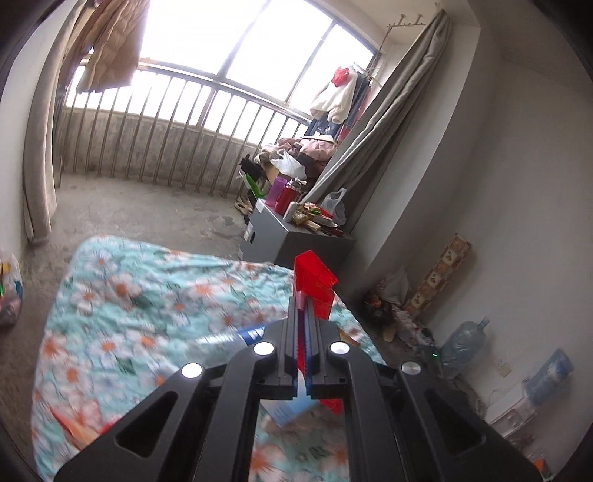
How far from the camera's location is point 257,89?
183.0cm

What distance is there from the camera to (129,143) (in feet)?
4.83

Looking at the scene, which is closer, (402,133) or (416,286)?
(402,133)

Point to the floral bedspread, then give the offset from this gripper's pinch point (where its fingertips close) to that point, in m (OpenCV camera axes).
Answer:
[148,307], offset (-0.233, 0.056, 0.165)

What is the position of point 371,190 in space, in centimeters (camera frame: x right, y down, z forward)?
(53.4, -41.9, 150.6)

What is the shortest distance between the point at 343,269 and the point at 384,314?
1.442 feet

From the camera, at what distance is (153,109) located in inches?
55.72

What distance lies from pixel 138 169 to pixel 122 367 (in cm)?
212.9

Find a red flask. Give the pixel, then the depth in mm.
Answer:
(287, 195), 1183 mm

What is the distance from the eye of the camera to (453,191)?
1494mm

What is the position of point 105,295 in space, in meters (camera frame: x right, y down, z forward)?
(-0.304, 0.072, 0.262)

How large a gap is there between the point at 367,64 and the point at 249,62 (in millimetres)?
1595

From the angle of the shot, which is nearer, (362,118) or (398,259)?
(362,118)

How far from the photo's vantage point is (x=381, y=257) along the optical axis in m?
1.48

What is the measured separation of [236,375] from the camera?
0.198 ft

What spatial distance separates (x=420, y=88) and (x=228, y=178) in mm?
1929

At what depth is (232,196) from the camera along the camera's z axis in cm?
229.7

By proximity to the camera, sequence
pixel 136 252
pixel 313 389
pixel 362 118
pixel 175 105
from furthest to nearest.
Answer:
1. pixel 175 105
2. pixel 362 118
3. pixel 136 252
4. pixel 313 389

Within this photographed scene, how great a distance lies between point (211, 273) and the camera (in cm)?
41.9
